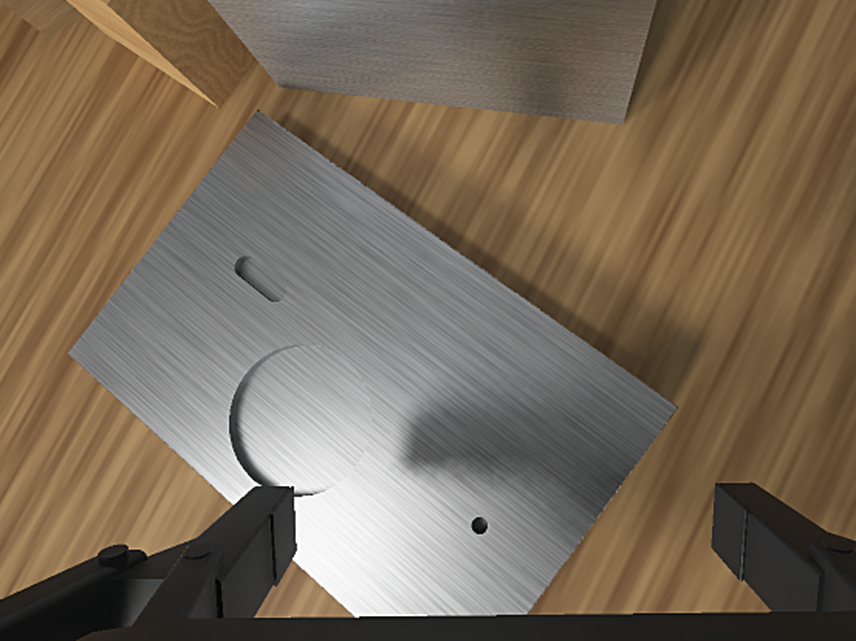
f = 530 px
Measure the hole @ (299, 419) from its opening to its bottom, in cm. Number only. 0.4
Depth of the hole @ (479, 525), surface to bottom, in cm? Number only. 0.6
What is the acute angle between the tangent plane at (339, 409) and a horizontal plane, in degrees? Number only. 0
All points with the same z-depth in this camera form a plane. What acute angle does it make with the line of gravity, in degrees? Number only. 74
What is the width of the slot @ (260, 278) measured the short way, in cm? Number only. 0.8
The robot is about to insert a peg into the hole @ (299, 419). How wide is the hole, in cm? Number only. 5.2
